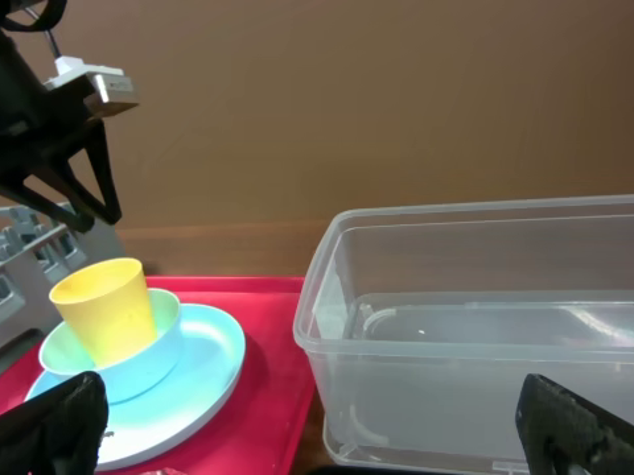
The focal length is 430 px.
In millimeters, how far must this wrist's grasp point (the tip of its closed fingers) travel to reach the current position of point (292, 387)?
261

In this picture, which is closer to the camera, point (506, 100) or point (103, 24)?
point (506, 100)

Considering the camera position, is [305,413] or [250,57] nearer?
[305,413]

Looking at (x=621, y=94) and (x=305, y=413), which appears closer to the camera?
(x=305, y=413)

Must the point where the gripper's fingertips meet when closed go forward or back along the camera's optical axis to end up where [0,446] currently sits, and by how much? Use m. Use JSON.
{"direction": "back", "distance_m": 0.032}

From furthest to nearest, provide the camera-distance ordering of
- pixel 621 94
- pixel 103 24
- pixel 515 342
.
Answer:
pixel 103 24 > pixel 621 94 > pixel 515 342

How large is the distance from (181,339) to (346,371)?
18.8 centimetres

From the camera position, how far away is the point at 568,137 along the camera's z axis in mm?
520

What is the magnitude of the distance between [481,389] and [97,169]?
0.985 feet

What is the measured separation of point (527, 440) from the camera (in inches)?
3.58

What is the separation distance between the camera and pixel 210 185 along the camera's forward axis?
0.654m

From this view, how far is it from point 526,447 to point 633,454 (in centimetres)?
3.2

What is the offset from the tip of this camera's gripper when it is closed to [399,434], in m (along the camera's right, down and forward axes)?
(0.053, 0.090, 0.175)

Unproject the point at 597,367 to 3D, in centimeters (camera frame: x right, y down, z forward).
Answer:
(13.8, 6.4, 21.1)

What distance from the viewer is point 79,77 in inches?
11.67

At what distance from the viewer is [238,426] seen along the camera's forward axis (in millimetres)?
313

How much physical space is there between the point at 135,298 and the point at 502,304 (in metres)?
0.317

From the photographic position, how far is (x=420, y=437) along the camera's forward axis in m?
0.267

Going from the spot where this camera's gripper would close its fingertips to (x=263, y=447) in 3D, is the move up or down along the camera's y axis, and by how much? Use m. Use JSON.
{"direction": "down", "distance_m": 0.110}

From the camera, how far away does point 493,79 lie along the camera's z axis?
0.507 meters

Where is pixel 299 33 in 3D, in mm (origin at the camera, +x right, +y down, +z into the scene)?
(-22, -252, 527)

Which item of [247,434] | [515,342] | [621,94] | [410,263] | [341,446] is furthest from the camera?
[621,94]

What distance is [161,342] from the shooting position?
1.131 ft

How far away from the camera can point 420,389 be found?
247 mm

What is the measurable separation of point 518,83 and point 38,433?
561 mm

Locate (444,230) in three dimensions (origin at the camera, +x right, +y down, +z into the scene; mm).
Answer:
(107, -6, 362)

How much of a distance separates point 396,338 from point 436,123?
0.984ft
